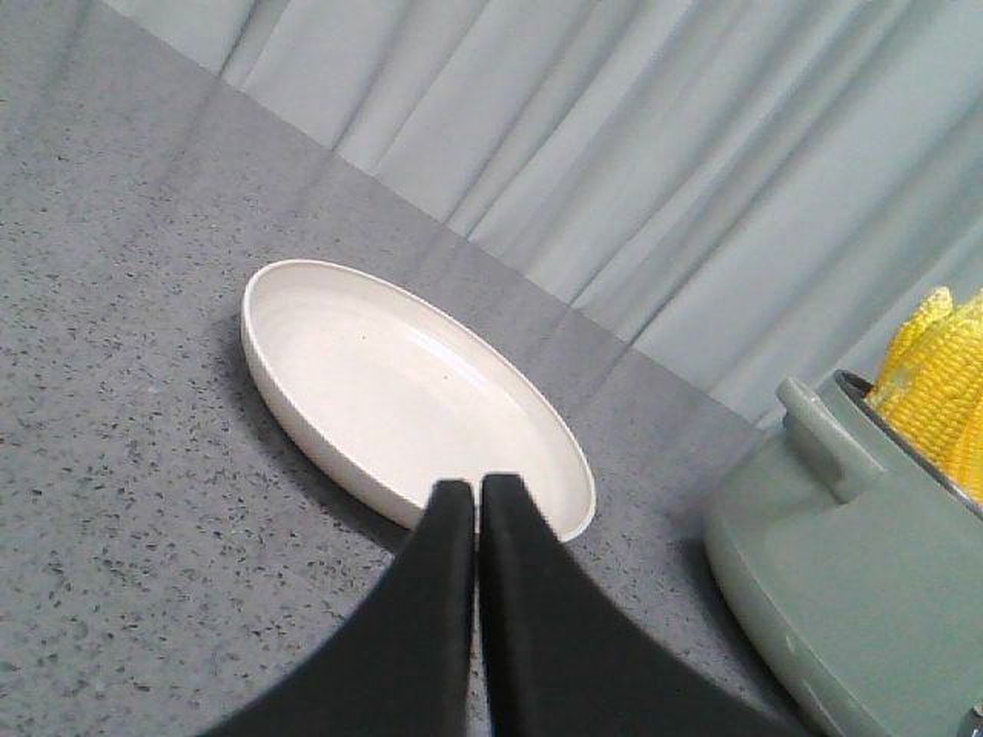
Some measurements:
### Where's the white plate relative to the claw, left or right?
left

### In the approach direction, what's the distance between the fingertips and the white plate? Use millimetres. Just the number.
250

